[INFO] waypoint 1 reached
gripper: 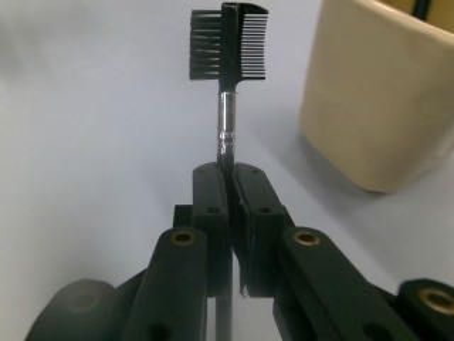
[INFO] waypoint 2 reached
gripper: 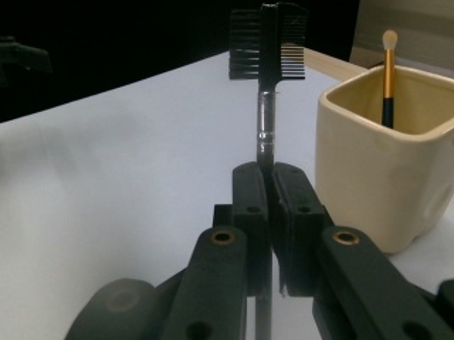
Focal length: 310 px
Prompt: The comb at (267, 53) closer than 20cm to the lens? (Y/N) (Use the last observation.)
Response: Y

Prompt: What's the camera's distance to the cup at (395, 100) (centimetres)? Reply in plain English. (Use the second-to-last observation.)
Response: Measured from the camera, the cup at (395, 100) is 14cm away.

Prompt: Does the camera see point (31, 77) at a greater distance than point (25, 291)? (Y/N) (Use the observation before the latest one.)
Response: Y

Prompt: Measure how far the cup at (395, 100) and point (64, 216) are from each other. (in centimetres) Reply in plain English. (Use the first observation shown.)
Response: The distance from the cup at (395, 100) to point (64, 216) is 21cm.

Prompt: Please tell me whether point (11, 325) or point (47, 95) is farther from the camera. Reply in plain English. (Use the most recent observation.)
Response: Given point (11, 325) and point (47, 95), the farther one from the lens is point (47, 95).

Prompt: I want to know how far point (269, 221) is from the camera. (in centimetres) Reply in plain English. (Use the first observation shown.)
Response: Relative to the camera, point (269, 221) sits at a depth of 7cm.

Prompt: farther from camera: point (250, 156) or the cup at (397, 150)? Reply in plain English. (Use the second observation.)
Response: Of the pair point (250, 156) and the cup at (397, 150), the one farther out is point (250, 156).

